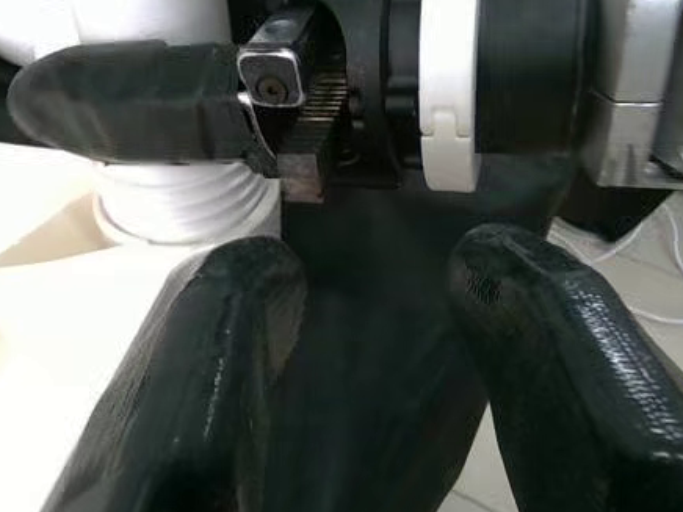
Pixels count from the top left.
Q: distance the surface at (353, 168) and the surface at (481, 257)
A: ~2.1 inches
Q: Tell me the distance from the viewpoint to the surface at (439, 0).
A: ~4.3 inches
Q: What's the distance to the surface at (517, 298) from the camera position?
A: ~3.0 inches
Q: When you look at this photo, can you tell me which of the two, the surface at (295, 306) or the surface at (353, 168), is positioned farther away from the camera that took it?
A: the surface at (353, 168)
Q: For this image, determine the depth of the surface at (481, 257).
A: ~3.6 inches
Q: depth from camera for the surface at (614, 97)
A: ~4.3 inches
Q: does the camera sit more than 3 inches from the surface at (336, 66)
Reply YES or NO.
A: YES
